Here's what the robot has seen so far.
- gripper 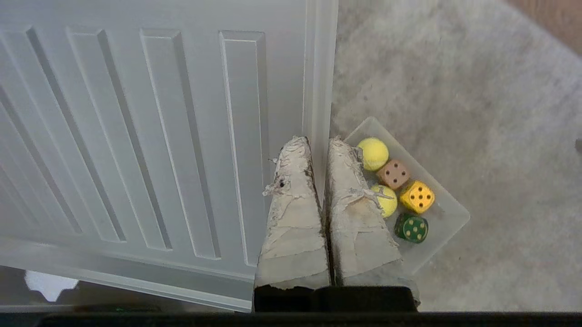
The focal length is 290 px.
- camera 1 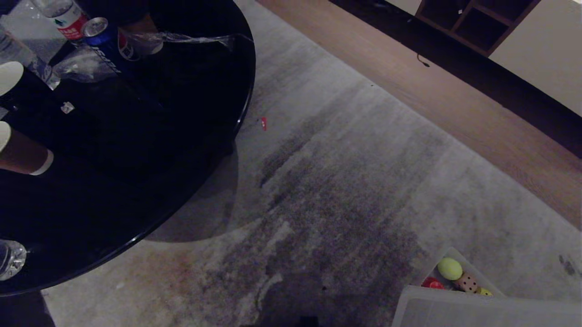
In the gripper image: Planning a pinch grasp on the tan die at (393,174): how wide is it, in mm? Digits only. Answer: 53
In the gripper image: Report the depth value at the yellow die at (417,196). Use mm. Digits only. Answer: 566
